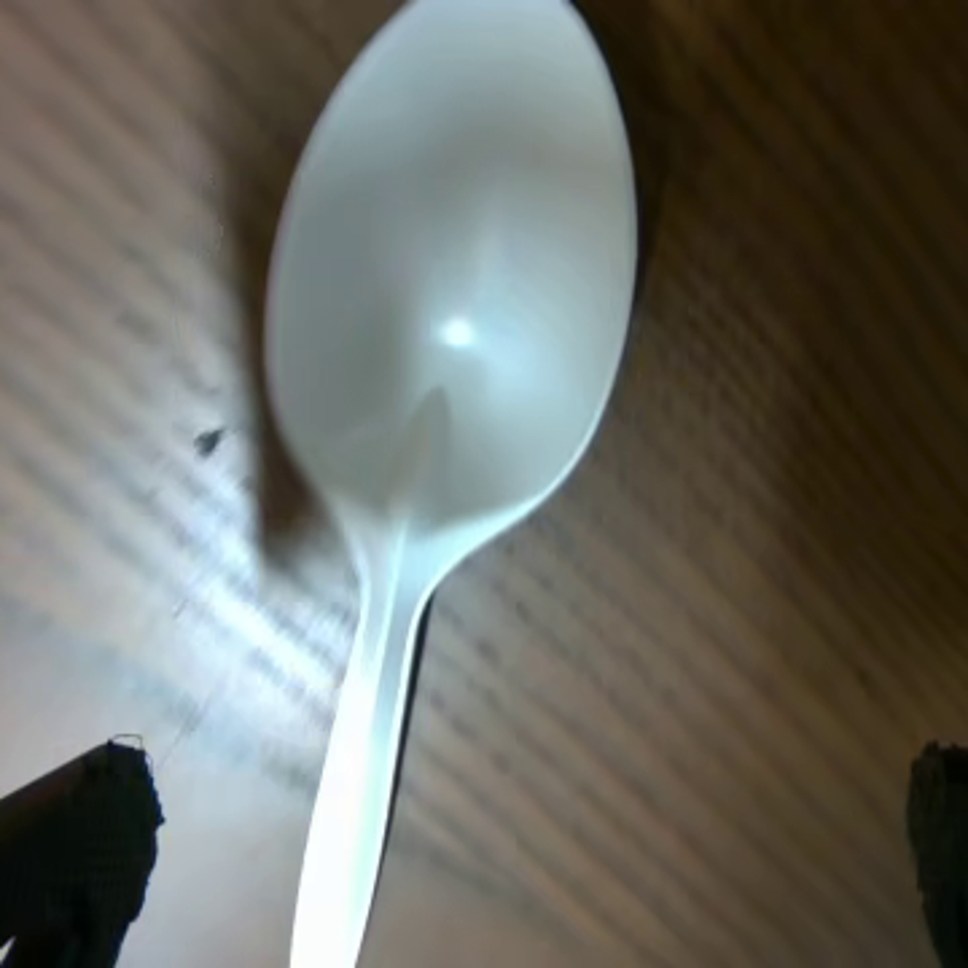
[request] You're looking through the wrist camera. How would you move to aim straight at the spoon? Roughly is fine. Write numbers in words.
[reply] one centimetre left and five centimetres up
